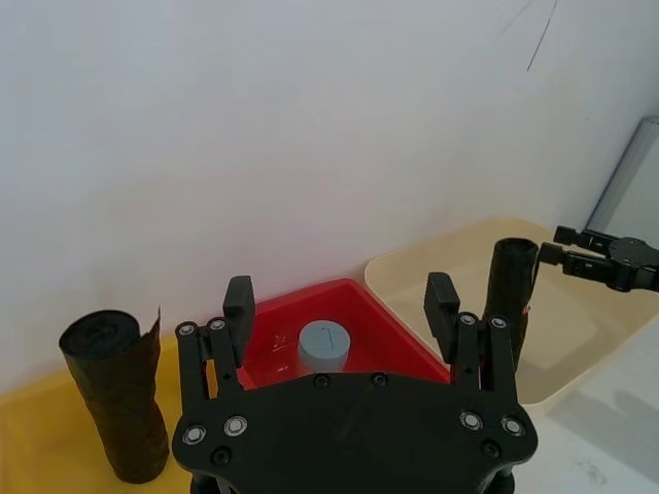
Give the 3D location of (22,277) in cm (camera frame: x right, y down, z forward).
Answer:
(-23.4, 2.2, 30.6)

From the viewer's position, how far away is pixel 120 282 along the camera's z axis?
1.175 ft

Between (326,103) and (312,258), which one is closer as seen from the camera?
(326,103)

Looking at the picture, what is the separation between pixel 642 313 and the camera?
0.557m

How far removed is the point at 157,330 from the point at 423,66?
37.0 centimetres

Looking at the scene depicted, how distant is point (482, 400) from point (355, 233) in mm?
408

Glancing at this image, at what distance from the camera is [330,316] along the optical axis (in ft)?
1.704

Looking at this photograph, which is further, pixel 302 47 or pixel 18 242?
pixel 302 47

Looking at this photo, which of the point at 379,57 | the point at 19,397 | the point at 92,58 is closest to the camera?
the point at 92,58

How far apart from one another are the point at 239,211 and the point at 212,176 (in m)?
0.048

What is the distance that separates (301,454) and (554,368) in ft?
1.753

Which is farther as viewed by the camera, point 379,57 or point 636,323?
point 636,323

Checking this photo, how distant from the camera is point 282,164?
0.397 metres

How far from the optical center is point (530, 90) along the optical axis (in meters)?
0.560

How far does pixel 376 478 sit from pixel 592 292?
657 millimetres

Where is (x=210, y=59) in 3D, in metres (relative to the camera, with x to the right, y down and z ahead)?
(-0.091, -0.146, 0.310)

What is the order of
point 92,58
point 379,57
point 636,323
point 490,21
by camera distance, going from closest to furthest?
point 92,58
point 379,57
point 490,21
point 636,323

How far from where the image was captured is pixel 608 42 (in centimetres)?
60.3

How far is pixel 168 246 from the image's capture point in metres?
0.369

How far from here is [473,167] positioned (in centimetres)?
58.0

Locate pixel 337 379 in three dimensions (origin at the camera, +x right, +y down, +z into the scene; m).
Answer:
(0.002, 0.037, 0.116)

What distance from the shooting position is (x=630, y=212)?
869 mm

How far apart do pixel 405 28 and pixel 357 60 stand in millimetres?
61
